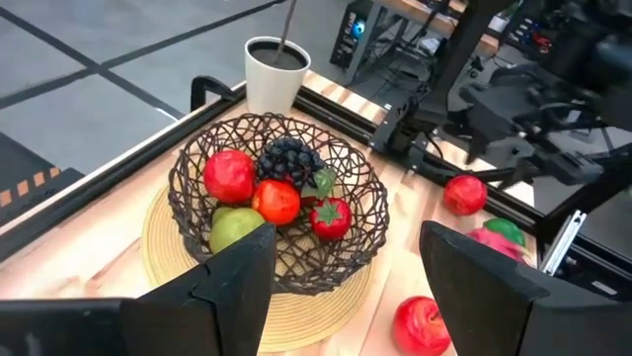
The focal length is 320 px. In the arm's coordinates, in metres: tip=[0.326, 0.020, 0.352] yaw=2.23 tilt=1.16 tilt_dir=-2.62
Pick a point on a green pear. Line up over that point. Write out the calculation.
Green pear: at (235, 226)
Going straight down, the gripper lands: below the image
Gap right in the image ≈ -0.041 m
Gap up in the image ≈ 0.191 m
Image right, in the arm's axes = (cos(yaw), sin(yaw)) = (cos(2.23), sin(2.23)) = (-0.612, 0.790)
Image up, in the arm's axes = (-sin(yaw), cos(yaw)) = (-0.790, -0.612)
Move = gap right × image right + gap up × image up = -0.041 × (-0.612, 0.790) + 0.191 × (-0.790, -0.612) = (-0.126, -0.149) m
Target = tip + move = (0.326, 0.020) + (-0.126, -0.149) = (0.200, -0.129) m
Distance to move = √((-0.126)² + (-0.149)²) = 0.195 m
Already lined up (within 0.02 m)? 0.195 ≥ 0.02, so no
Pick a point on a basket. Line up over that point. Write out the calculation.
Basket: at (276, 198)
Going straight down, the gripper lands: below the image
Gap right in the image ≈ 0.008 m
Gap up in the image ≈ 0.255 m
Image right, in the arm's axes = (cos(yaw), sin(yaw)) = (cos(2.23), sin(2.23)) = (-0.612, 0.790)
Image up, in the arm's axes = (-sin(yaw), cos(yaw)) = (-0.790, -0.612)
Move = gap right × image right + gap up × image up = 0.008 × (-0.612, 0.790) + 0.255 × (-0.790, -0.612) = (-0.206, -0.150) m
Target = tip + move = (0.326, 0.020) + (-0.206, -0.150) = (0.120, -0.130) m
Distance to move = √((-0.206)² + (-0.150)²) = 0.255 m
Already lined up (within 0.02 m)? 0.255 ≥ 0.02, so no
